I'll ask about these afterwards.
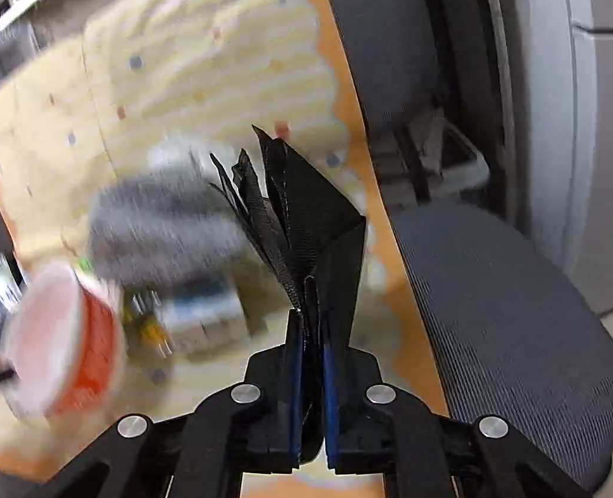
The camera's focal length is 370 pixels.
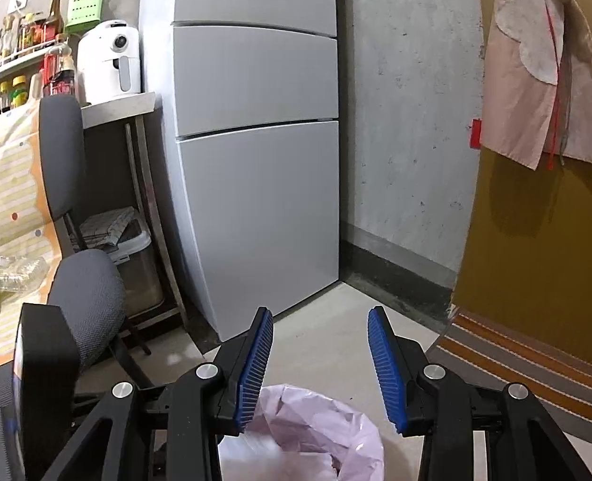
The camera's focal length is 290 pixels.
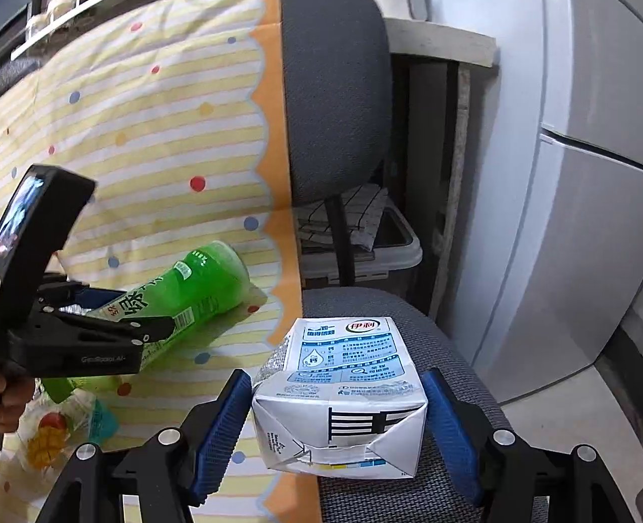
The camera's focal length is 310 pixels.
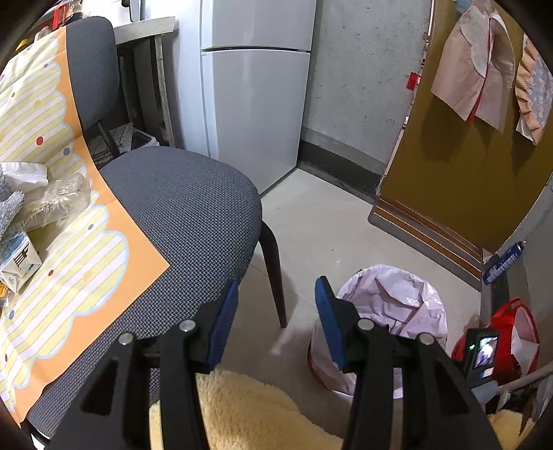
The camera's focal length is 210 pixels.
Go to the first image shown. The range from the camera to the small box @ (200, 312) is 0.290m.
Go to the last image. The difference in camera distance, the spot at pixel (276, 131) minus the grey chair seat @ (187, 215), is 0.555m.
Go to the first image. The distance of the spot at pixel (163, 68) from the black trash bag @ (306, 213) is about 0.334m.
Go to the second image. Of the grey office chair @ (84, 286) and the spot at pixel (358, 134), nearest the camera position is the grey office chair @ (84, 286).
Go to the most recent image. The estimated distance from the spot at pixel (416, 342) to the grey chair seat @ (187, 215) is 0.198m.
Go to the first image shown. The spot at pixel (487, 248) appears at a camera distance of 0.294m.
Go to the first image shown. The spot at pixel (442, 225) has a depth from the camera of 0.342m.
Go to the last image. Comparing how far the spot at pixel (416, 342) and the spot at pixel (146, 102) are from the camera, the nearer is the spot at pixel (416, 342).
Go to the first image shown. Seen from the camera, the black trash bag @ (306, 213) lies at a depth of 0.120m.
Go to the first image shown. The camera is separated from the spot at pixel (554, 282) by 0.236m.
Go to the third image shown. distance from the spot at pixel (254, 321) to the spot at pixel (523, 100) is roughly 0.445m
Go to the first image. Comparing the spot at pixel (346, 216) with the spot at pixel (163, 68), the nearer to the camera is the spot at pixel (346, 216).
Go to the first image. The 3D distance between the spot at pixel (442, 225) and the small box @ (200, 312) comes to 0.239m.
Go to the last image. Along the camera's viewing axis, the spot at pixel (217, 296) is 0.155m out.
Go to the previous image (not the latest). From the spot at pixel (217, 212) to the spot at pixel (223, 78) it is 0.133m.
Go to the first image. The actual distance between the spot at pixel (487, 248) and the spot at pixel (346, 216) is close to 0.221m.
